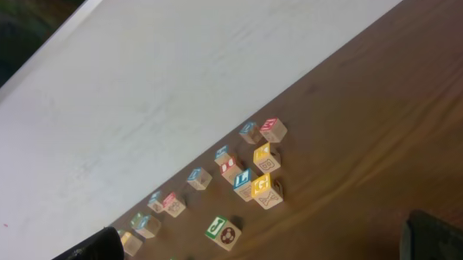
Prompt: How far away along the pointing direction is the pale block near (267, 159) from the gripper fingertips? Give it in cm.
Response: About 29.4 cm

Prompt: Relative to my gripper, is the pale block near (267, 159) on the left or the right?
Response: Right

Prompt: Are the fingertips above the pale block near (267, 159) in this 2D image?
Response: No

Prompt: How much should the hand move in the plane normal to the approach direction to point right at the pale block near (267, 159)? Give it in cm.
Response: Right: 1.8 cm; down: 12.5 cm

